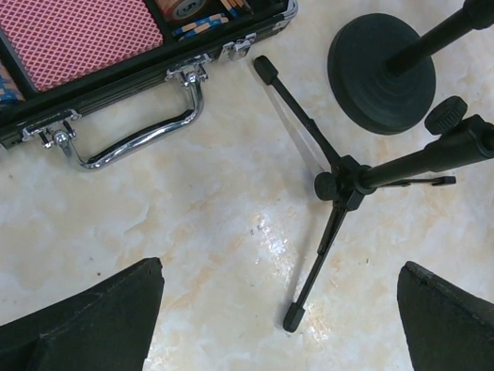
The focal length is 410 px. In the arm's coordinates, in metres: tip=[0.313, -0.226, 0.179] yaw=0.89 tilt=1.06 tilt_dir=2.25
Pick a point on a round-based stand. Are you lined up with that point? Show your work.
Round-based stand: at (384, 101)
Where the gripper would land if it went straight down: (197, 275)
Gap right in the image ≈ 0.155 m
Gap up in the image ≈ 0.152 m
Image right, in the arm's axes = (cos(yaw), sin(yaw)) = (cos(0.89), sin(0.89)) = (0.629, 0.777)
Image up, in the arm's axes = (-sin(yaw), cos(yaw)) = (-0.777, 0.629)
Move = gap right × image right + gap up × image up = 0.155 × (0.629, 0.777) + 0.152 × (-0.777, 0.629) = (-0.021, 0.216) m
Target = tip + move = (0.313, -0.226) + (-0.021, 0.216) = (0.292, -0.010) m
Distance to move = √((-0.021)² + 0.216²) = 0.217 m
Lined up (within 0.02 m)? 0.217 ≥ 0.02, so no
